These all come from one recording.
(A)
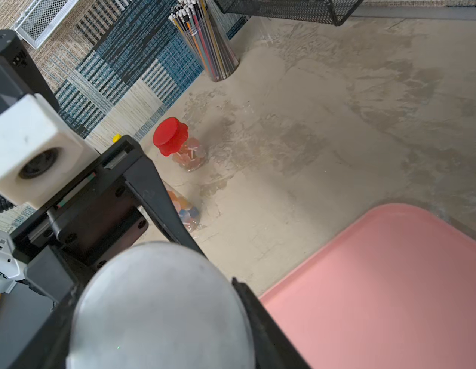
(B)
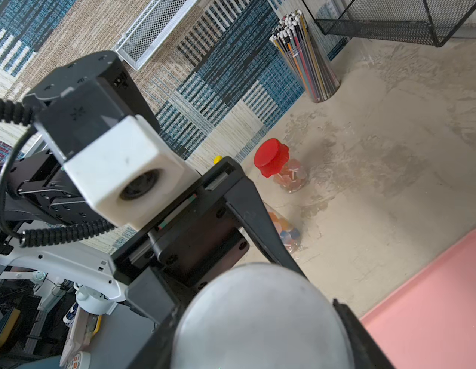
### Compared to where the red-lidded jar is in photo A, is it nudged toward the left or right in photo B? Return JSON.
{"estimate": "right"}

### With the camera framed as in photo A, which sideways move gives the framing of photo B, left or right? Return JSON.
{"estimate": "left"}

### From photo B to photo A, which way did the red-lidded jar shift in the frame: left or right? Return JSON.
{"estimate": "left"}

